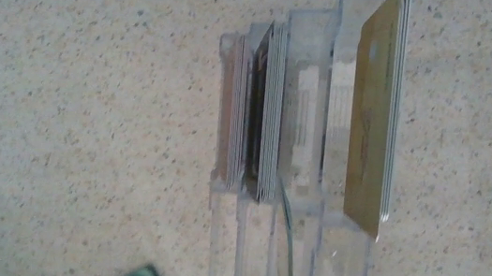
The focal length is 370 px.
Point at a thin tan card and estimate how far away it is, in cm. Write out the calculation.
Position in the image: (381, 47)
Endpoints: (365, 230), (385, 1)
Size in pixels = √((385 - 365)² + (230 - 1)²) = 230 px
Physical size ≈ 9.7 cm
Depth = focal length · physical size / size in pixels = 370 · 9.7 / 230 = 15.6 cm
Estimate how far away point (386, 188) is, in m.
0.135
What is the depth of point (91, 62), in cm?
27.5
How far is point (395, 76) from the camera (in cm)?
13.6
